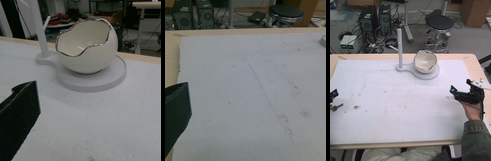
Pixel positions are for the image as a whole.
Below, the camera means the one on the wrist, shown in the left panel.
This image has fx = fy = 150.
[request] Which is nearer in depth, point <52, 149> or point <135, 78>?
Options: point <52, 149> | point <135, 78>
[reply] point <52, 149>
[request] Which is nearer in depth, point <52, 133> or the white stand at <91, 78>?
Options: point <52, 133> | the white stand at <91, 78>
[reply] point <52, 133>
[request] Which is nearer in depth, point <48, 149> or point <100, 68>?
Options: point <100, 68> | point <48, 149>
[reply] point <48, 149>
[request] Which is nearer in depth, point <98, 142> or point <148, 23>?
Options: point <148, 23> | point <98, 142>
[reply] point <98, 142>
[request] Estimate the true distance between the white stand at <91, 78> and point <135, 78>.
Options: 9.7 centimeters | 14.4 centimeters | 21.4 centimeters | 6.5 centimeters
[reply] 9.7 centimeters
